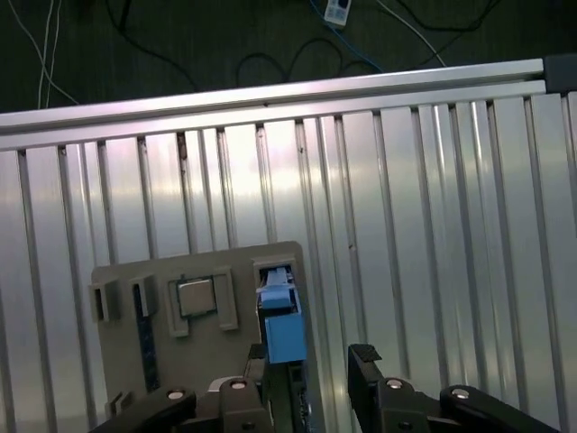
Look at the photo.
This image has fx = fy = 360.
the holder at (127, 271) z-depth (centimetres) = 34.6
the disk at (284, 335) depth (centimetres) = 19.9
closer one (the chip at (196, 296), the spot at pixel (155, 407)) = spot at pixel (155, 407)
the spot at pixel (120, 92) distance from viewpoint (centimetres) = 118.8
